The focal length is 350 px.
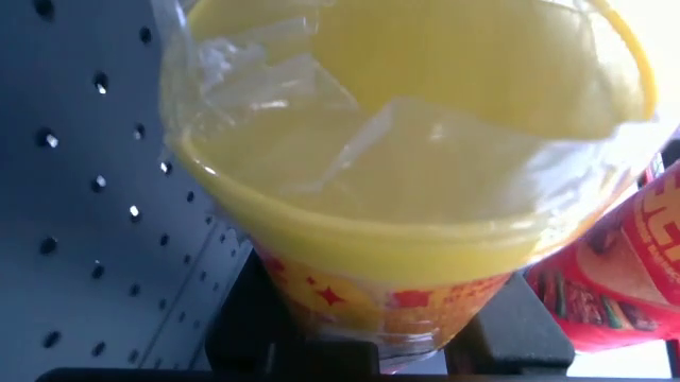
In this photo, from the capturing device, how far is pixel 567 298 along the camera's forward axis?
0.194 meters

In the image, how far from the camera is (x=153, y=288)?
0.157 metres

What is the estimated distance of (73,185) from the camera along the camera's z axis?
107mm

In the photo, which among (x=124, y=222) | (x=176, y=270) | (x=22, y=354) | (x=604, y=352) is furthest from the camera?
(x=604, y=352)

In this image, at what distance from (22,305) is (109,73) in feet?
0.239

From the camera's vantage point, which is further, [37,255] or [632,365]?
[632,365]

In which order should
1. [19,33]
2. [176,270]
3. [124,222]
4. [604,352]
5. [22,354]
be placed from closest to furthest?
[19,33], [22,354], [124,222], [176,270], [604,352]

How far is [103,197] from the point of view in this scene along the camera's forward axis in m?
0.119

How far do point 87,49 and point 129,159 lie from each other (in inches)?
1.51

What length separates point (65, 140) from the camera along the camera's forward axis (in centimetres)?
10.2

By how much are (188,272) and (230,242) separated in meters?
0.040

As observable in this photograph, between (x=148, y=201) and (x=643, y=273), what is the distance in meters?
0.210

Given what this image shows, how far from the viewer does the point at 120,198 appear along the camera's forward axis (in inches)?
4.97

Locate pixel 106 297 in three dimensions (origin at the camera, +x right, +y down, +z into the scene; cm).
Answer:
(-8.7, 3.9, 13.1)

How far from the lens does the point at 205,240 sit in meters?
0.190

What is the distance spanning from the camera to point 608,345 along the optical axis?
198 millimetres

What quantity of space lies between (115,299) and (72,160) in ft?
0.196

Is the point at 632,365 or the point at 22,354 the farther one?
the point at 632,365

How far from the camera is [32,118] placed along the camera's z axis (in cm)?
9.1

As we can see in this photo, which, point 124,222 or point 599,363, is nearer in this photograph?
point 124,222

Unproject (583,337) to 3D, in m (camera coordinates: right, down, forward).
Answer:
(0.140, 0.082, 0.200)

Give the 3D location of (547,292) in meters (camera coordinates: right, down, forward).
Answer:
(0.124, 0.058, 0.208)
